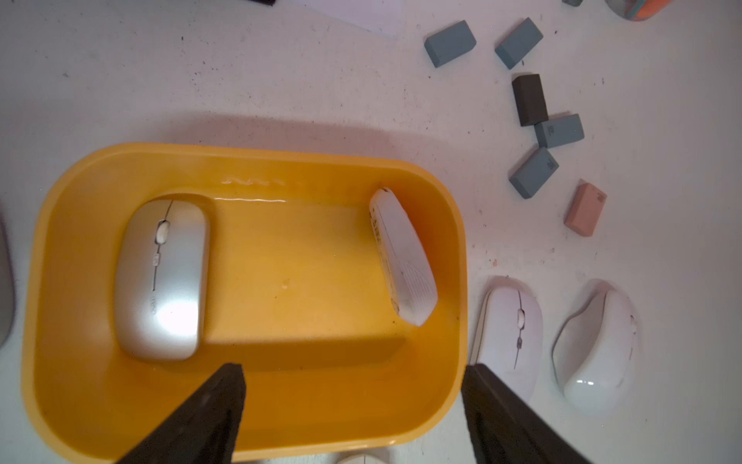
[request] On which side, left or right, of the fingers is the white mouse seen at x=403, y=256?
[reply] right
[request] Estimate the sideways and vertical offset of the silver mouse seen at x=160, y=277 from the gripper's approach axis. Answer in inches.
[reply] left by 5.6 inches, down by 0.8 inches
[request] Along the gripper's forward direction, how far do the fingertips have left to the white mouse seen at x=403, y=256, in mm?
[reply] approx. 87 millimetres
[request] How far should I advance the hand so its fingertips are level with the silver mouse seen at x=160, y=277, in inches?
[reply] approx. 3.4 inches
